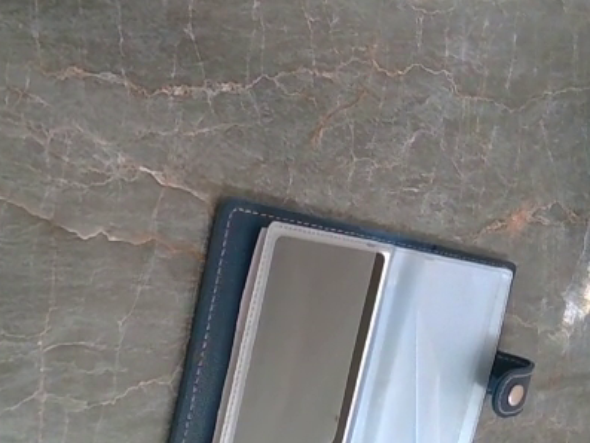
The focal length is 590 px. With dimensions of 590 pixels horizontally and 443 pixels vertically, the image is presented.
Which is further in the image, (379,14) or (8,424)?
(379,14)

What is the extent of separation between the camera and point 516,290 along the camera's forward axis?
289 mm

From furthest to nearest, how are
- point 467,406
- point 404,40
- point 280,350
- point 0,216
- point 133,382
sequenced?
point 467,406, point 404,40, point 280,350, point 133,382, point 0,216

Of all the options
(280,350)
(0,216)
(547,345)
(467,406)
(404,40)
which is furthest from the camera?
(547,345)

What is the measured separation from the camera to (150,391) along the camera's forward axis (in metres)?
0.18

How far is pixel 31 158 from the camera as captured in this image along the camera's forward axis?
0.481 ft

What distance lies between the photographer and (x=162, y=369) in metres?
0.18

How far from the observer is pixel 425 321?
0.24 metres

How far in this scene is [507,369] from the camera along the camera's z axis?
25.4 centimetres

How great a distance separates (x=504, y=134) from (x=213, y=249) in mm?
150

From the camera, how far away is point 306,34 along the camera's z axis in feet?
0.64

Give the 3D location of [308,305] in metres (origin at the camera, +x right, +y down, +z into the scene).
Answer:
(0.004, 0.029, 0.204)

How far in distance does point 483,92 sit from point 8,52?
186 mm

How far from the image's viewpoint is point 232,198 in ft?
0.60

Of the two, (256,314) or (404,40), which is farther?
(404,40)

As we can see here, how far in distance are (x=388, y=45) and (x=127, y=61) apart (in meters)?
0.10

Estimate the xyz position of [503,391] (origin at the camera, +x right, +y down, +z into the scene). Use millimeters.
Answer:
(83, 69, 242)

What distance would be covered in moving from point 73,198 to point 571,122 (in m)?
0.24

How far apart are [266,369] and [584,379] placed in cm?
22.8

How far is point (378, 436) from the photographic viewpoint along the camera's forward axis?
0.23 m

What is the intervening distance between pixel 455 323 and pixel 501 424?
0.09m

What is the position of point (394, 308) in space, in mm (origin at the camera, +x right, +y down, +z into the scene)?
(37, 33, 226)

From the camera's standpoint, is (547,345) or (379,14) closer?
(379,14)
